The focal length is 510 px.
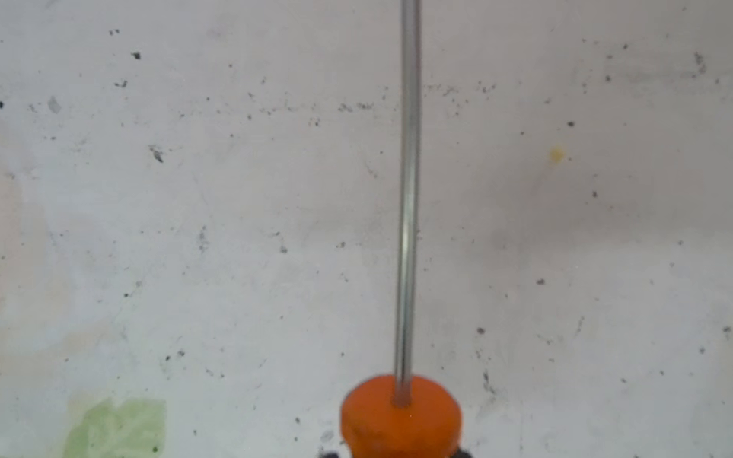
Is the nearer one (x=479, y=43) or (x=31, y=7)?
(x=479, y=43)

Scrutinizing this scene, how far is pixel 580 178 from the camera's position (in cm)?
14.9

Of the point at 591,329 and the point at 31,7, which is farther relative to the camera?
the point at 31,7

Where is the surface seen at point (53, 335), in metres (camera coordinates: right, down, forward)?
(-0.106, 0.033, 0.186)

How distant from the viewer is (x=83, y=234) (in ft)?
0.589

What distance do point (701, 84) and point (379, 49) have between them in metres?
0.095

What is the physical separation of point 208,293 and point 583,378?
121 millimetres

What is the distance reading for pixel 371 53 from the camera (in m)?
0.155

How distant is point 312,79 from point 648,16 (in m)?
0.102

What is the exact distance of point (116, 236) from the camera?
177 mm

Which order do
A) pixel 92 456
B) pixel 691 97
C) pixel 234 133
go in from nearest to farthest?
1. pixel 691 97
2. pixel 234 133
3. pixel 92 456

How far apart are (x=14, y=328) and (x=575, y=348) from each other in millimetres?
187

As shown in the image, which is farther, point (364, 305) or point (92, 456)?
point (92, 456)

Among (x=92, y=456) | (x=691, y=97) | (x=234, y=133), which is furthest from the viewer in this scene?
(x=92, y=456)

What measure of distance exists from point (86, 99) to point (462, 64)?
0.124 meters

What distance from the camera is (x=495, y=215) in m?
0.154

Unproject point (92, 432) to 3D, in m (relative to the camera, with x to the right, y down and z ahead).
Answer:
(-0.093, 0.064, 0.187)

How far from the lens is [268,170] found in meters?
0.165

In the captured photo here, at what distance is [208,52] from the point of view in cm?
16.5

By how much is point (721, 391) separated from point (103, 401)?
197 mm

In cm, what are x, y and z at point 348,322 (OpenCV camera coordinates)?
(-0.5, 2.7, 16.7)

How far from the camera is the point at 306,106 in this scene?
161 mm

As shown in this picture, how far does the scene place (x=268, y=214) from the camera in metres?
0.167
